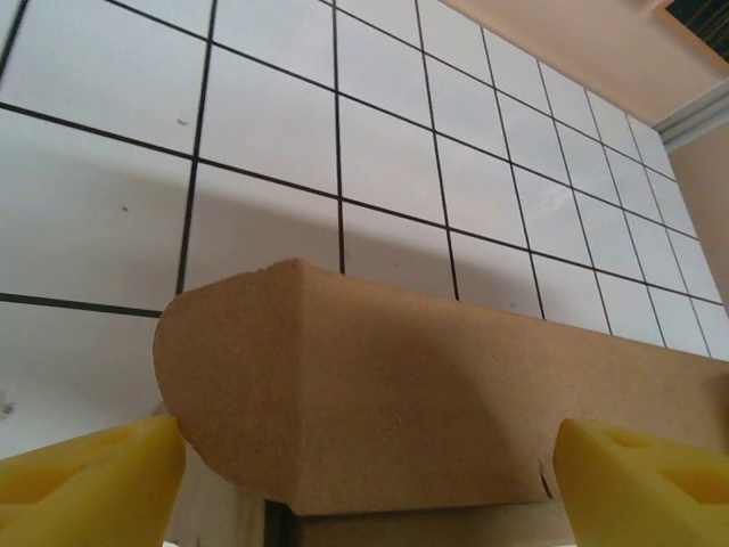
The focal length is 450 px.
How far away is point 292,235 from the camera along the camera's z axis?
11.37 inches

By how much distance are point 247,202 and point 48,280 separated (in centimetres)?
11.5

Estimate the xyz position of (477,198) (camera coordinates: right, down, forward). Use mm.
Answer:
(104, -69, 405)

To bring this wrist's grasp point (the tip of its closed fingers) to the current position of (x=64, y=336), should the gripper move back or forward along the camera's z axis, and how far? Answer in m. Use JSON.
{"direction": "forward", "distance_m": 0.111}

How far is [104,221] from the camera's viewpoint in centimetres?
23.2

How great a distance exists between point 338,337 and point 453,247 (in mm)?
286

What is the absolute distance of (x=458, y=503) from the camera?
0.299 ft

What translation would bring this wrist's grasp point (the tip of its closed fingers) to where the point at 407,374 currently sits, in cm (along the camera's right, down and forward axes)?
(0.8, -1.3, 0.4)

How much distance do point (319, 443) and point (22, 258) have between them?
0.20 m

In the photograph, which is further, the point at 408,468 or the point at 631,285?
the point at 631,285

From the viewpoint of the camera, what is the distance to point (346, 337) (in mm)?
94

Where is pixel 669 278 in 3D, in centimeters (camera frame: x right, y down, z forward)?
(38.0, 0.3, 55.2)

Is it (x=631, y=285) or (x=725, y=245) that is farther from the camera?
(x=725, y=245)

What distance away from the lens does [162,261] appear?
24.0cm

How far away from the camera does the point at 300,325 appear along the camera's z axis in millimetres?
90

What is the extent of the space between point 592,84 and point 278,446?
74.9 centimetres

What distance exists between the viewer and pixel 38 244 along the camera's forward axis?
21.2 centimetres

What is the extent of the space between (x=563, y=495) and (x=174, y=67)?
0.31m

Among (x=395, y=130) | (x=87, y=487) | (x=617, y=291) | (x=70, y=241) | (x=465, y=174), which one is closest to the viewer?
(x=87, y=487)

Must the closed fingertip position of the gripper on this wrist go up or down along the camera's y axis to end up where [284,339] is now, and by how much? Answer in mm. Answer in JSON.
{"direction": "up", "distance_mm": 22}

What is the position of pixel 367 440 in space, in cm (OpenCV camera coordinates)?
(0.1, 3.2, 8.7)

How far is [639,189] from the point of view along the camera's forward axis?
0.60 meters

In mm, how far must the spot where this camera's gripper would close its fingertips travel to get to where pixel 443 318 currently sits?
34

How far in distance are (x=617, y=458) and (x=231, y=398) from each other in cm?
6.9

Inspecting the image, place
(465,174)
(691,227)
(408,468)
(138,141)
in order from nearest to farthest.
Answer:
(408,468) < (138,141) < (465,174) < (691,227)

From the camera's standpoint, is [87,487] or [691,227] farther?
[691,227]

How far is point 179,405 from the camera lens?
0.09 m
